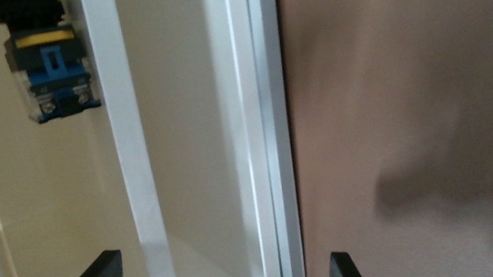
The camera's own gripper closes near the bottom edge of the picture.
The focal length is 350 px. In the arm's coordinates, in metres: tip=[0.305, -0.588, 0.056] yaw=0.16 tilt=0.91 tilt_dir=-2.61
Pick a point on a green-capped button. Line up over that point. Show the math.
Green-capped button: pixel (41, 44)
Going straight down, the gripper lands at: (315, 218)
Gap right in the picture ≈ -0.072 m
Gap up in the picture ≈ 0.102 m
Picture right, in the arm's axes = (cos(yaw), sin(yaw)) = (cos(0.16), sin(0.16)) = (0.987, 0.159)
Picture up, in the arm's axes = (-sin(yaw), cos(yaw)) = (-0.159, 0.987)
Move = gap right × picture right + gap up × picture up = -0.072 × (0.987, 0.159) + 0.102 × (-0.159, 0.987) = (-0.087, 0.089) m
Goal = tip + move = (0.305, -0.588) + (-0.087, 0.089) = (0.218, -0.499) m
Distance to move = √((-0.087)² + 0.089²) = 0.124 m
Already lined up (within 0.02 m)? 0.124 ≥ 0.02, so no
